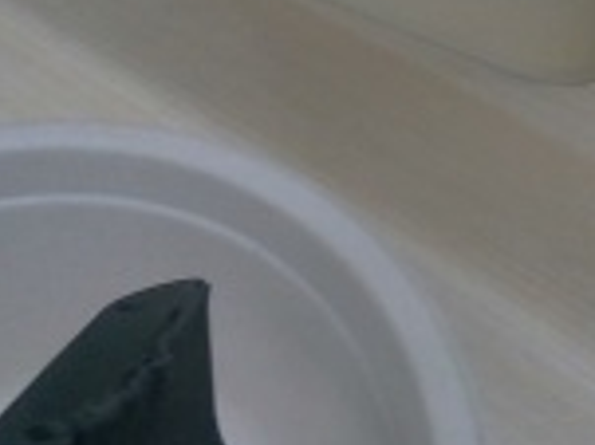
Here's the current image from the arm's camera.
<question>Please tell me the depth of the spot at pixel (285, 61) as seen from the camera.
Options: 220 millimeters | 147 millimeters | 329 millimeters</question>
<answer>220 millimeters</answer>
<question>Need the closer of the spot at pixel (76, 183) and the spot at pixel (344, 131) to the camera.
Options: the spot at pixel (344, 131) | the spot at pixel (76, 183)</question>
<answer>the spot at pixel (76, 183)</answer>
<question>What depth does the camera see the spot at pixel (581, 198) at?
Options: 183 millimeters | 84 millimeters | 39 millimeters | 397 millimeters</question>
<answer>183 millimeters</answer>
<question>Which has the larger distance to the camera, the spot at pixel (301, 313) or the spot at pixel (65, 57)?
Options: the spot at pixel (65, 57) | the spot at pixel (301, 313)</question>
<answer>the spot at pixel (65, 57)</answer>
